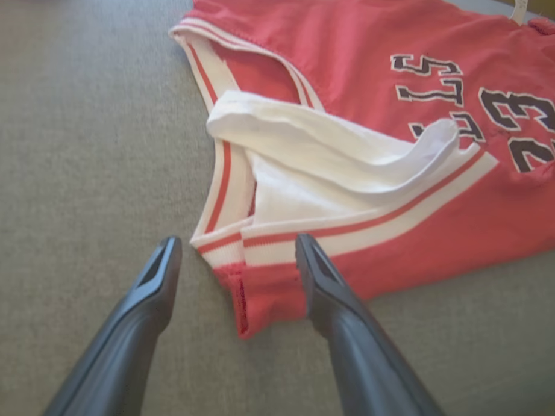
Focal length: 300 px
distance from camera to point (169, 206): 133 mm
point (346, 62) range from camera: 207 mm
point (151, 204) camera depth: 131 mm
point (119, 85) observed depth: 152 mm
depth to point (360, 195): 148 mm
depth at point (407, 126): 195 mm
